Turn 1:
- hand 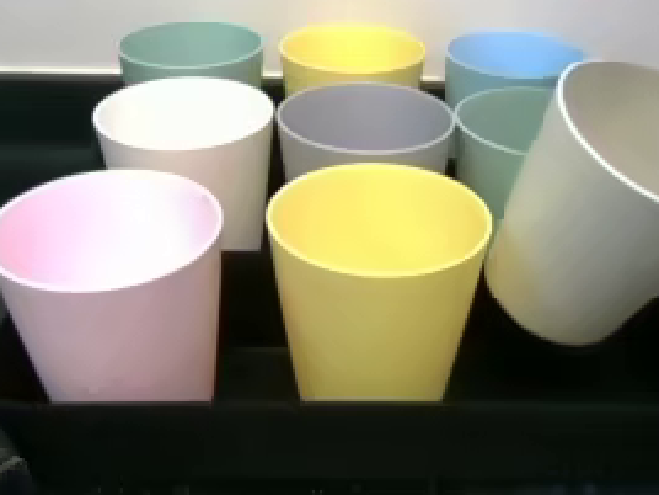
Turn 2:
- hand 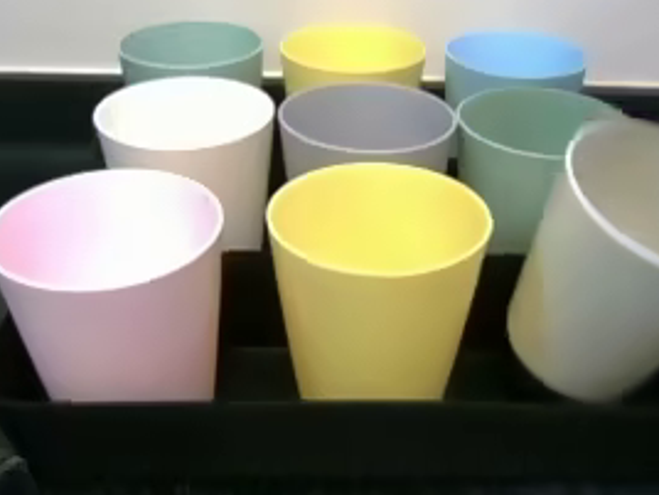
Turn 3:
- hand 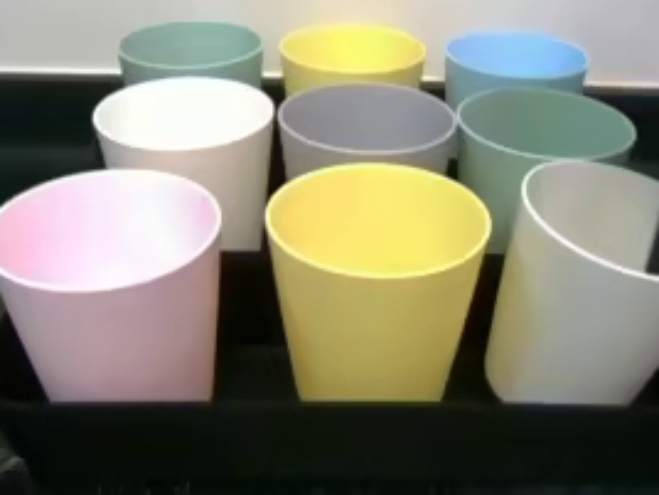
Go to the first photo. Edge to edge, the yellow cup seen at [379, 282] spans 6.7 cm.
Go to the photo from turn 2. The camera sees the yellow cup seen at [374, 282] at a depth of 24.6 cm.
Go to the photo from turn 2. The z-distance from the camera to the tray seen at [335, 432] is 27.3 cm.
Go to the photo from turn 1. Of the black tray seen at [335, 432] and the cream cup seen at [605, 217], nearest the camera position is the cream cup.
